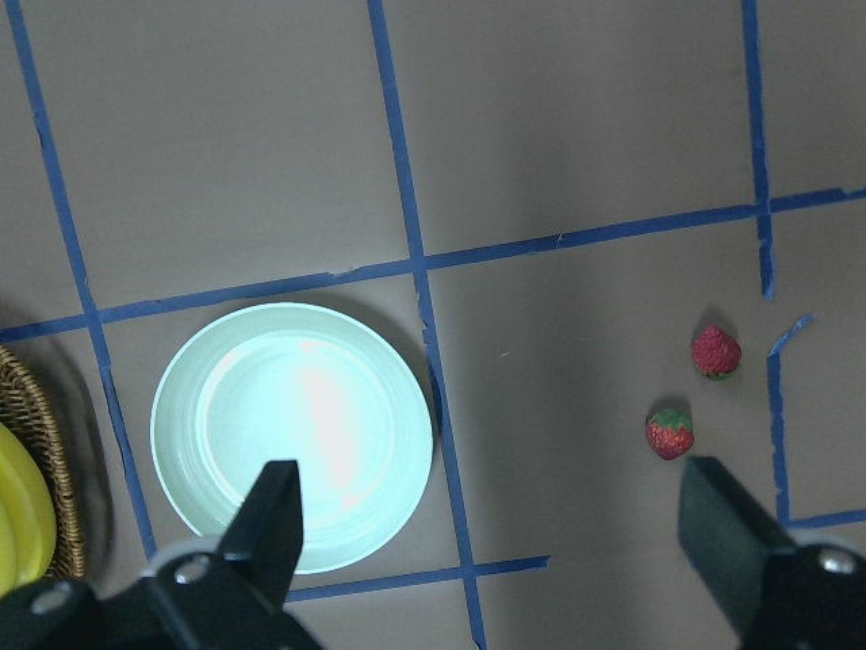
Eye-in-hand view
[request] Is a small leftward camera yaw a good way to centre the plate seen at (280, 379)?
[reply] yes
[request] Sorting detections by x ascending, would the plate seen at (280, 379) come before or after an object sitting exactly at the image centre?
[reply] before
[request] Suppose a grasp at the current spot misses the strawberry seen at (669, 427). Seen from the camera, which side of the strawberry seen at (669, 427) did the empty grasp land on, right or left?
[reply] left
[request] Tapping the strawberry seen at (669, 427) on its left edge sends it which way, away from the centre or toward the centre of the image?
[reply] away from the centre
